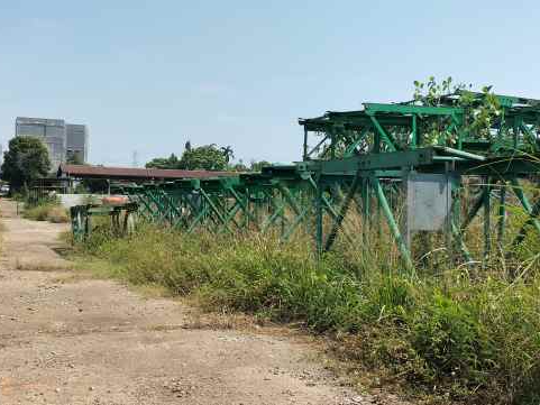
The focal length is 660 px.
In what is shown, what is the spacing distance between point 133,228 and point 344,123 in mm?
6020

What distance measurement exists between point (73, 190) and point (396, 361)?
5611 cm

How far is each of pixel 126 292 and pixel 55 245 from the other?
1026 cm

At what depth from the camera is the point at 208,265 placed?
8558 mm

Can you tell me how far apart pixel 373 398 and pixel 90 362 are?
2148 mm

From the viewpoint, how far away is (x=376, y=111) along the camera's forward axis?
8.05 metres

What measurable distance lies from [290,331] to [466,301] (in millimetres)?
1931

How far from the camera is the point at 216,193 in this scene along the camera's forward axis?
14024 millimetres

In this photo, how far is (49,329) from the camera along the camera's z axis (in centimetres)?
637

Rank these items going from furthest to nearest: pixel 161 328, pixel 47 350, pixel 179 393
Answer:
pixel 161 328
pixel 47 350
pixel 179 393

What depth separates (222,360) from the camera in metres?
5.09

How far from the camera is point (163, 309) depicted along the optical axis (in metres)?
7.53

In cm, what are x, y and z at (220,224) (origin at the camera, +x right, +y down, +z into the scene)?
(-101, 46, 1341)

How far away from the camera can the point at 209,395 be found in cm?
426

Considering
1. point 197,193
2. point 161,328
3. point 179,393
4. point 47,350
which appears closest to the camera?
point 179,393

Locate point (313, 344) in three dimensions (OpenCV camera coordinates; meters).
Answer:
(0.36, 1.20, 5.61)

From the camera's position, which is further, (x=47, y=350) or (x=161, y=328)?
(x=161, y=328)

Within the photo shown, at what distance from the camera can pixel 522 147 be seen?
20.5 feet

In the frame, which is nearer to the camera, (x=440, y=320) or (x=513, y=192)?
(x=440, y=320)

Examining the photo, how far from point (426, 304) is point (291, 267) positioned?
2413mm

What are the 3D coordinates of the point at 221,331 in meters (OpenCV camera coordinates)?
(-0.45, 1.20, 6.14)

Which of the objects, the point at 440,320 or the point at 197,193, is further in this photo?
the point at 197,193

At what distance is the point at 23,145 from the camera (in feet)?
204
